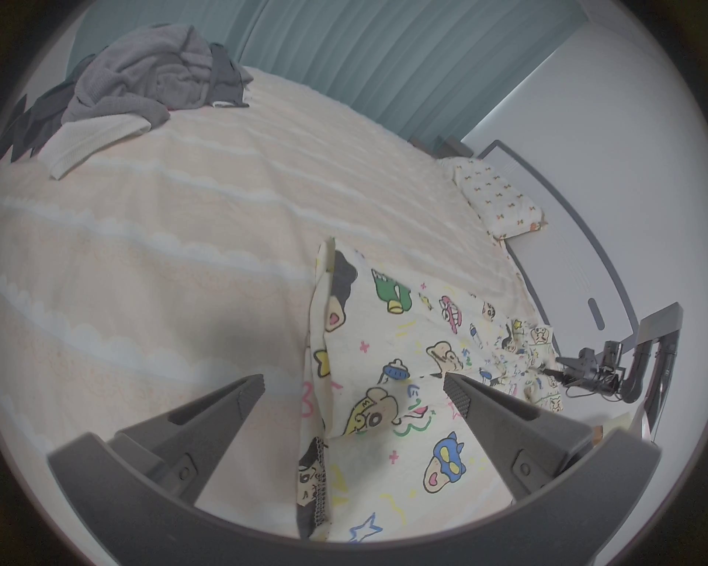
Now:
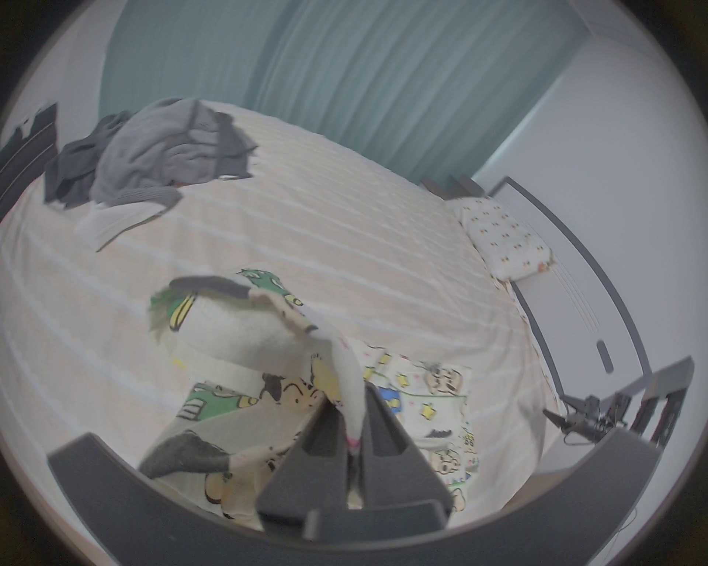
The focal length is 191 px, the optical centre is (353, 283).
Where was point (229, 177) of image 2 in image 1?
[224, 103]
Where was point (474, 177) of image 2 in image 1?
[462, 139]
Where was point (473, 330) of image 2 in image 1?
[488, 275]
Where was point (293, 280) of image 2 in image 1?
[322, 199]
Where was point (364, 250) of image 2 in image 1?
[383, 184]
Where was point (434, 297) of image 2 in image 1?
[453, 239]
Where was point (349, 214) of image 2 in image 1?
[359, 151]
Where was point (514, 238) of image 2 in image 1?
[508, 198]
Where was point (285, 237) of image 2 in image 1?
[302, 159]
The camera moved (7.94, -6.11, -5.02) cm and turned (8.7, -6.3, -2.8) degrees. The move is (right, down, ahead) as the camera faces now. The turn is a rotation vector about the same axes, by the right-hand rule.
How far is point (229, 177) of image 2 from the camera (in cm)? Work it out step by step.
In image 1: (224, 103)
Lens distortion: too large to triangulate
Depth by eye ≈ 33.3 cm
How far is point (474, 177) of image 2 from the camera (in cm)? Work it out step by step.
In image 1: (462, 139)
Lens distortion: too large to triangulate
Depth by eye ≈ 135.2 cm
